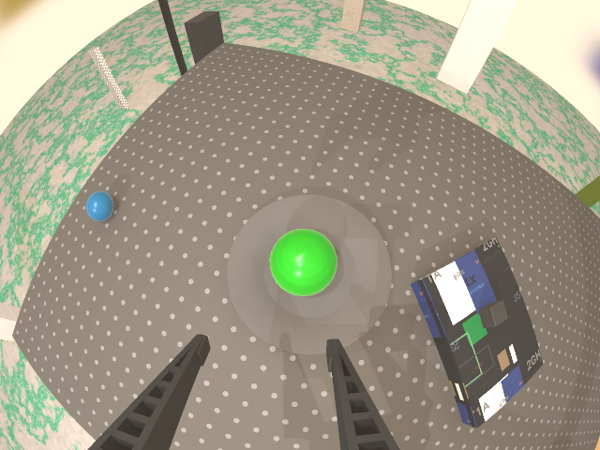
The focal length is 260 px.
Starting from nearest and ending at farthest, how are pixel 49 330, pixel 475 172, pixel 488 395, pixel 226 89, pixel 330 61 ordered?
pixel 488 395 < pixel 49 330 < pixel 475 172 < pixel 226 89 < pixel 330 61

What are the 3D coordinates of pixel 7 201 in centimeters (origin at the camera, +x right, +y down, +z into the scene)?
(-269.5, -22.1, 128.9)

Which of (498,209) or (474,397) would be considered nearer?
(474,397)

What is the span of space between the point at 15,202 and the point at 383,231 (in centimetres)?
278.2

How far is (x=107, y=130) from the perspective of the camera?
1553 mm

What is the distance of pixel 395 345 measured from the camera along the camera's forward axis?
259 millimetres

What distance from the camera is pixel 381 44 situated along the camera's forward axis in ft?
6.902

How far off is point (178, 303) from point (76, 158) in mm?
2074

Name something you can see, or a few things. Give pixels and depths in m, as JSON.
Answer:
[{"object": "ball", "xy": [303, 262], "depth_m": 0.223}, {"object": "block", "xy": [493, 314], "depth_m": 0.219}, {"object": "book", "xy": [472, 347], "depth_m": 0.227}, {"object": "plate", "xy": [325, 308], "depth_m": 0.271}]

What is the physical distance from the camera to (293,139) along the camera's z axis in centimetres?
36.8

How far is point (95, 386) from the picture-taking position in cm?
21.4

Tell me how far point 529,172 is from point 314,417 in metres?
0.569

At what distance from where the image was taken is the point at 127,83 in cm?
180.0

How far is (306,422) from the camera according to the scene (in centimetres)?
22.3

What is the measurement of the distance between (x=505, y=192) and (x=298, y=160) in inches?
14.17

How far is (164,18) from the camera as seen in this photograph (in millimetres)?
1268

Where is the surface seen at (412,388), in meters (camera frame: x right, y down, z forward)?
(0.129, 0.187, 0.237)

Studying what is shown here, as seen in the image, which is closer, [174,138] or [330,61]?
[174,138]
